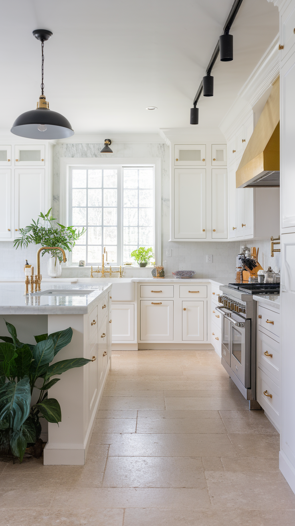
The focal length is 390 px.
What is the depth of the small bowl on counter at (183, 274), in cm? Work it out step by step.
Edge pixels: (172, 273), (195, 273)
Real size ~ 30.8 cm
Size in pixels = 195 - 172 = 23 px
Distance from the camera = focal length * real size / size in pixels = 390 * 30.8 / 23 = 522.3 cm
